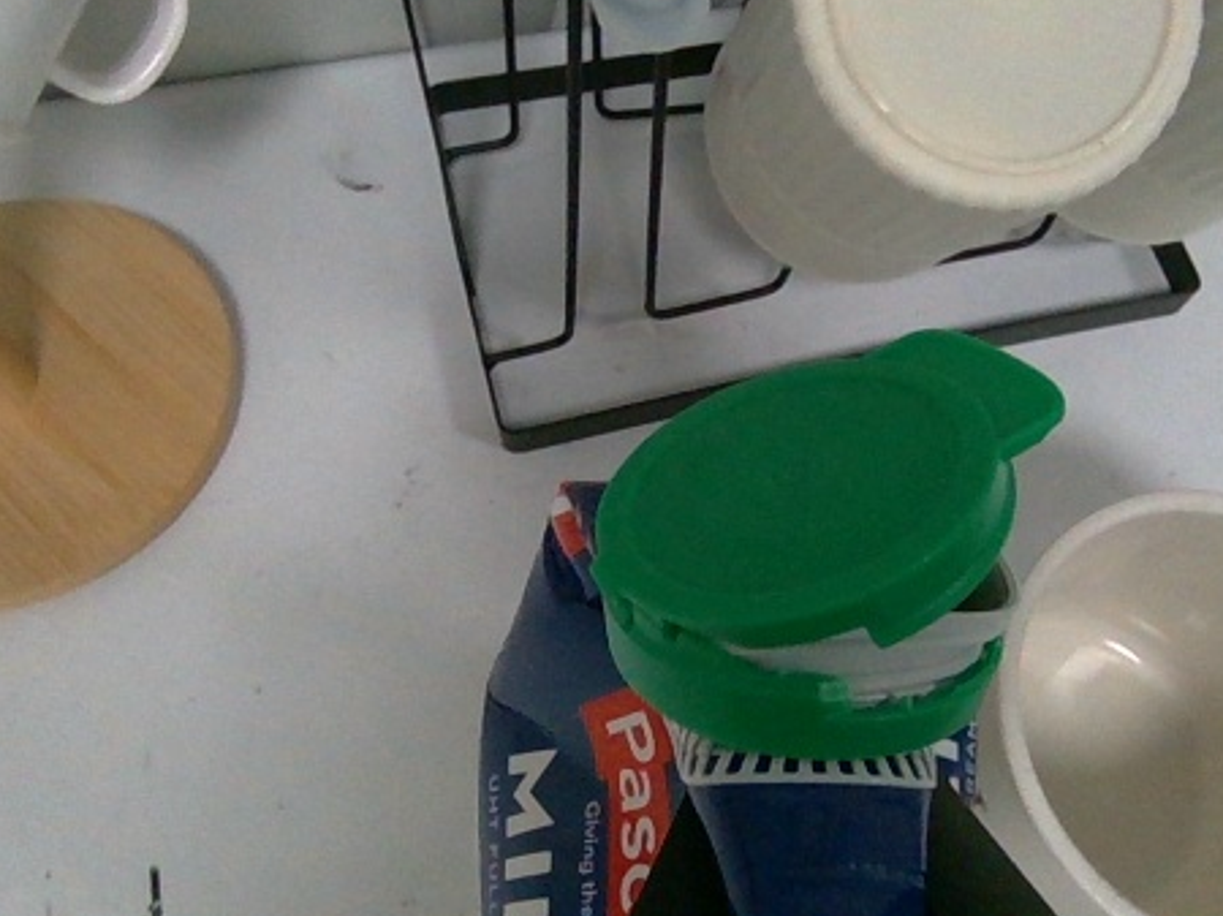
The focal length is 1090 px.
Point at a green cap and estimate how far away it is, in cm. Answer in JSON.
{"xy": [827, 501], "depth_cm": 7.4}
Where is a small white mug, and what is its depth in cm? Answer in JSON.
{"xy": [1218, 773], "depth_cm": 27.2}
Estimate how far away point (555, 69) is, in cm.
35.3
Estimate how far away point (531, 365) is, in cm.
31.8
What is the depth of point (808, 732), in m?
0.070
